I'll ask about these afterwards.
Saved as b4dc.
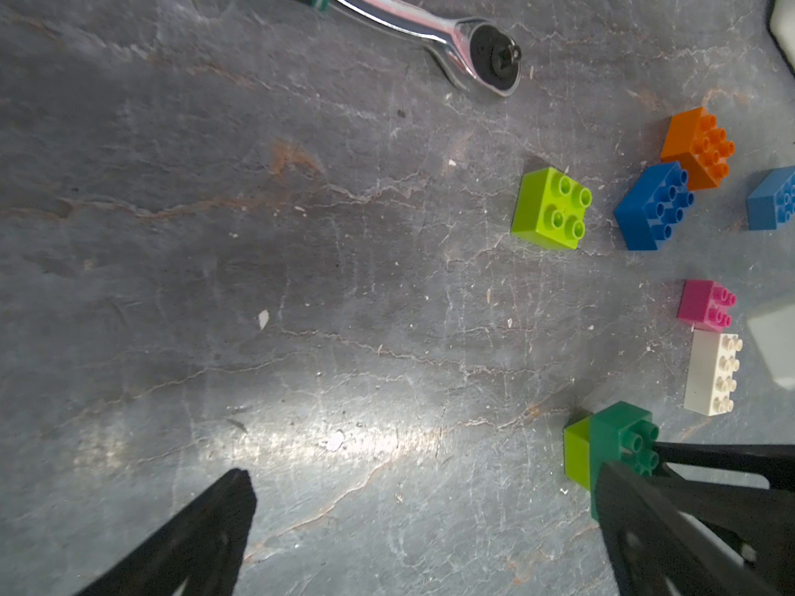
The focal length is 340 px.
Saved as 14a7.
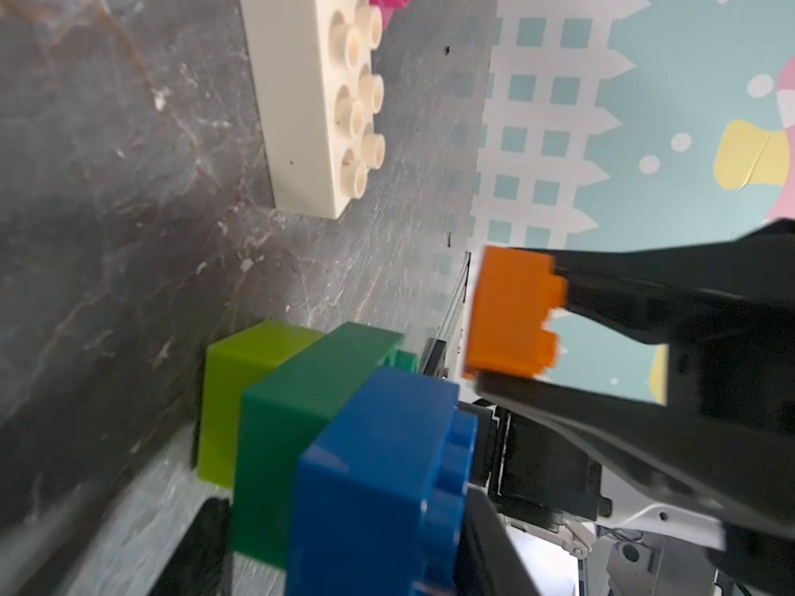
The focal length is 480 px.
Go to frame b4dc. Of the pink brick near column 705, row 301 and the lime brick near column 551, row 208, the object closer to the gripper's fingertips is the lime brick.
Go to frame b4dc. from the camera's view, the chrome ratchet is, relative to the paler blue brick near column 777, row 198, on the left.
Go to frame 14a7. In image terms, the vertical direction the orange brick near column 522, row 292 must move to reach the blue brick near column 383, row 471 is down.
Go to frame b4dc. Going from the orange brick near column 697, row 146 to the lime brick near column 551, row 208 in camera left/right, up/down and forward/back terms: 0.120 meters to the left, 0.053 meters down and 0.058 meters back.
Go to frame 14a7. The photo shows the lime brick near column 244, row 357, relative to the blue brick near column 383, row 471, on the left.
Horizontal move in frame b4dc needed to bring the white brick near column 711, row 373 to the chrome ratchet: left.
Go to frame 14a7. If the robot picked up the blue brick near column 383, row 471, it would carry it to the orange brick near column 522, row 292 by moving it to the right in the frame.
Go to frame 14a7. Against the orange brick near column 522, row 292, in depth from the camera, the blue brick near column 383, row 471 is closer.
